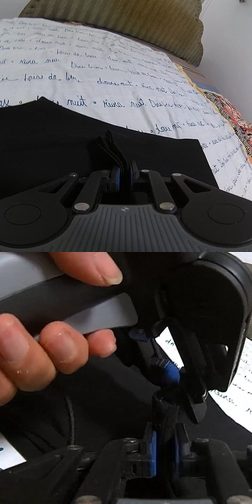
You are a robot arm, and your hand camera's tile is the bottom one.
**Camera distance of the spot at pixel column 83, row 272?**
about 100 millimetres

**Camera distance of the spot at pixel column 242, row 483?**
about 62 millimetres

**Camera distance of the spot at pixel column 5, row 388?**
about 101 millimetres

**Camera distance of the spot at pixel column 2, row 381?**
about 99 millimetres

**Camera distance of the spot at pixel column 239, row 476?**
about 66 millimetres

